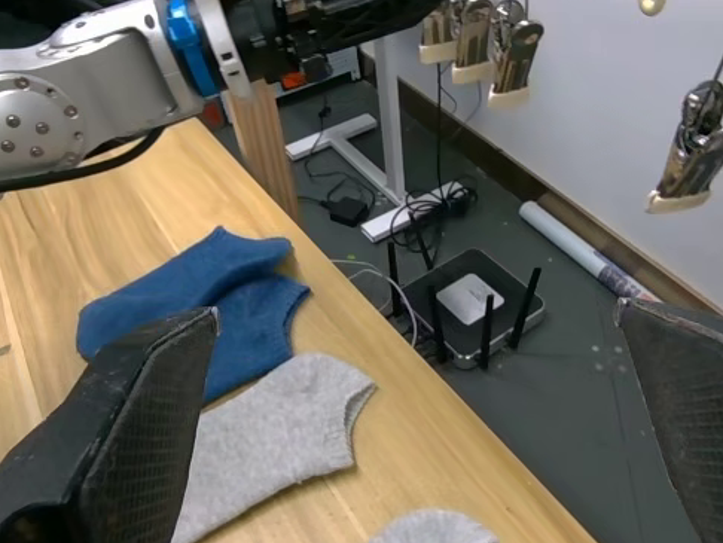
* **the point at <354, 226> / the socks at <250, 333> distance:** 1042 mm
* **the point at <365, 344> / the point at <110, 100> distance:** 236 mm
* **the point at <133, 363> / the point at <467, 348> distance:** 1084 mm
